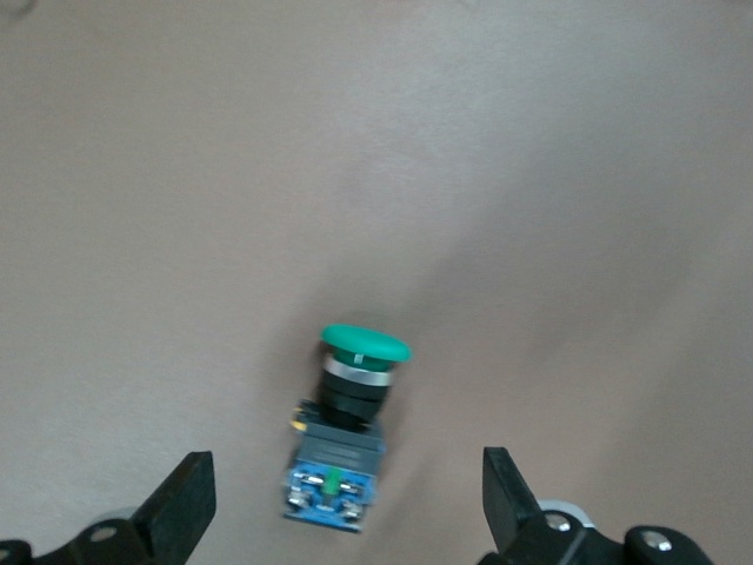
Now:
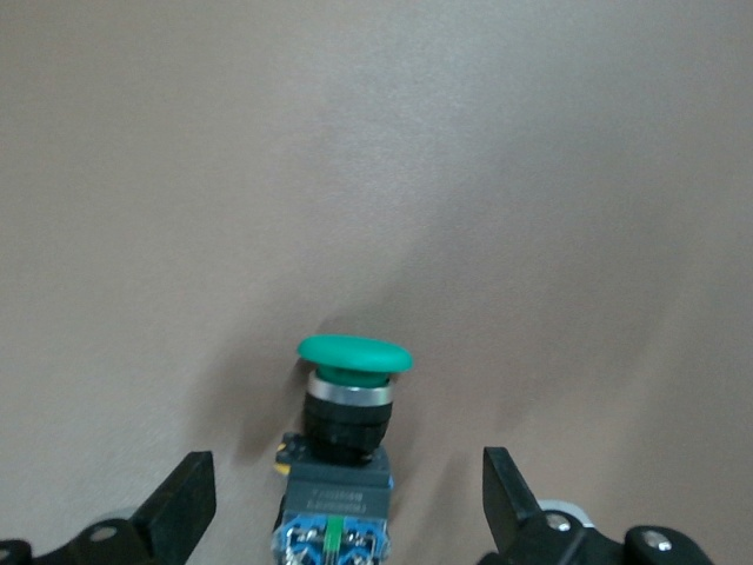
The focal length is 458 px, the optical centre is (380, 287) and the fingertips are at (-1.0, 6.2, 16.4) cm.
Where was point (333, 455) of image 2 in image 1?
[339, 420]
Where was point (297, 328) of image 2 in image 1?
[321, 316]
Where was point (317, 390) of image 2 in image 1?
[331, 367]
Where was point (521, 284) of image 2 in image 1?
[525, 290]
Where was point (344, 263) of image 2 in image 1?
[364, 267]
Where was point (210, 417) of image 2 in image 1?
[243, 378]
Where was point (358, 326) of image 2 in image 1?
[370, 321]
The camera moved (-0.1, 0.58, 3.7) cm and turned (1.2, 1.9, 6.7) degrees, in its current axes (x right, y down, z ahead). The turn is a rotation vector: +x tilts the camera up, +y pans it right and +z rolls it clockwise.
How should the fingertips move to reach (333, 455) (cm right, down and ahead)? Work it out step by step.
In image 1: (339, 420)
Lens distortion: small
Without the rotation = (339, 420) rotated by (-1.2, -1.9, -6.7) degrees = (340, 436)
Disparity in y = 436 - 455 = -19 px
Pixels from centre = 436 - 287 = 149 px
Depth = (focal length × move down - pixels from centre × move ahead) / disparity = (458 × 0.58 - 149 × 3.7) / (-19) = (265.64 - 551.3) / (-19) = -285.66 / (-19) = 15.0 cm
Right of the camera = (x - centre x) × depth / focal length = (333 - 380) × 15.0 / 458 = -1.5 cm
Down from the camera = (y - centre y) × depth / focal length = (455 - 287) × 15.0 / 458 = 5.5 cm
Offset = (right, down, depth) - fingertips = (-1.5, 5.5, 15.0) - (-1.0, 6.2, 16.4) = (-0.5, -0.7, -1.4) cm
Is that point where the fingertips would close? yes
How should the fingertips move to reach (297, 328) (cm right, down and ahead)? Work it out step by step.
In image 1: (321, 316)
Lens distortion: small
Without the rotation = (321, 316) rotated by (-1.2, -1.9, -6.7) degrees = (310, 333)
Disparity in x = 310 - 297 = 13 px
Pixels from centre = 310 - 380 = -70 px
Depth = (focal length × move right - pixels from centre × move ahead) / disparity = (458 × (-0.1) - (-70) × 3.7) / 13 = (-45.8 - (-259)) / 13 = 213.2 / 13 = 16.4 cm
Right of the camera = (x - centre x) × depth / focal length = (297 - 380) × 16.4 / 458 = -3.0 cm
Down from the camera = (y - centre y) × depth / focal length = (328 - 287) × 16.4 / 458 = 1.5 cm
Offset = (right, down, depth) - fingertips = (-3.0, 1.5, 16.4) - (-1.0, 6.2, 16.4) = (-2.0, -4.7, 0.0) cm
Is that point where the fingertips would close? no
